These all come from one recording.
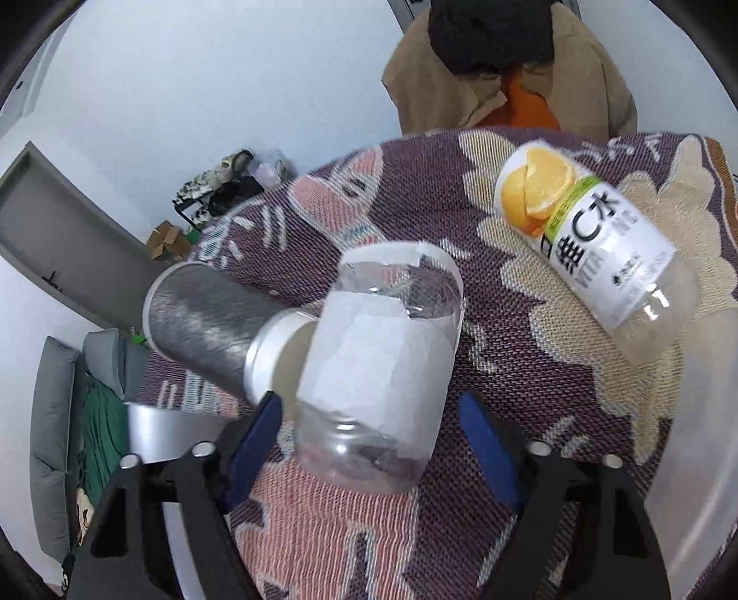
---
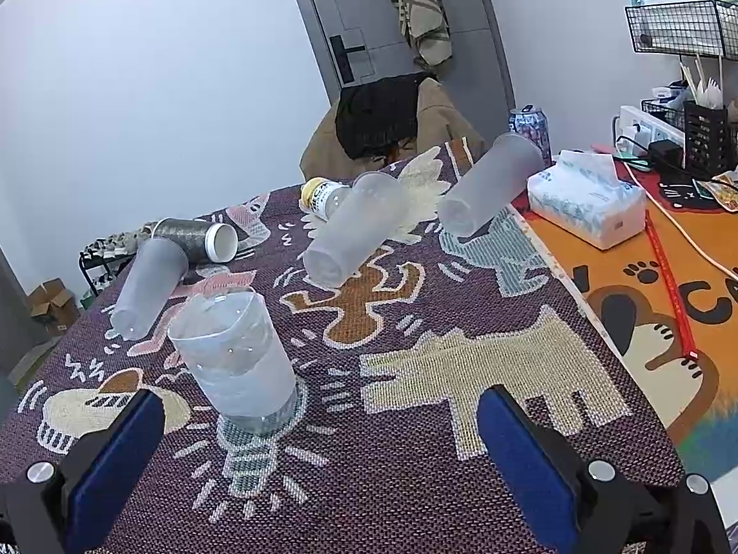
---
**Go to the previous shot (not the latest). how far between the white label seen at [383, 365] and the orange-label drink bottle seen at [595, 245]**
112 mm.

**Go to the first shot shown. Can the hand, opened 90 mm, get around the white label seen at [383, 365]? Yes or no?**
Yes.

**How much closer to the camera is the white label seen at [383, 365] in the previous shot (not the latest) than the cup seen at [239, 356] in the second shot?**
150 mm.

